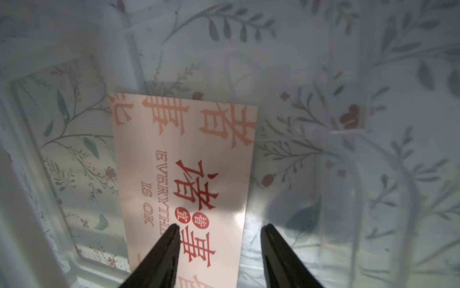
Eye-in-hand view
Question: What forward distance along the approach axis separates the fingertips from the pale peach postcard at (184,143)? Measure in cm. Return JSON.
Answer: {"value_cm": 3}

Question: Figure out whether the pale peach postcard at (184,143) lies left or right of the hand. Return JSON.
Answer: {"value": "left"}

